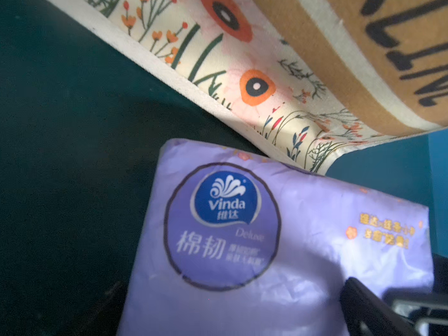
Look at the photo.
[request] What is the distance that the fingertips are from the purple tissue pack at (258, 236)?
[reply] 26mm
